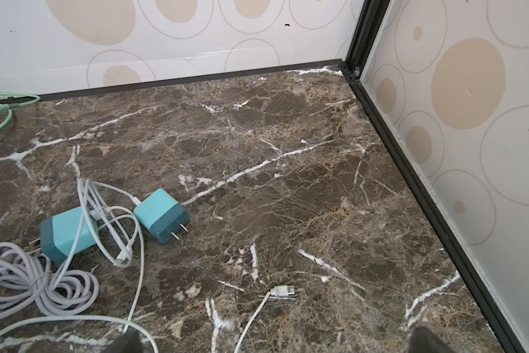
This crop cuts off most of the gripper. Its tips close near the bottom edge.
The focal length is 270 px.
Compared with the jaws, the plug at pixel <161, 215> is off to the left.
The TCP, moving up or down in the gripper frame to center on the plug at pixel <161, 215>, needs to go 7.0 centimeters down.
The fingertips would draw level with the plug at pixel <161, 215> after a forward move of 19.3 centimeters.
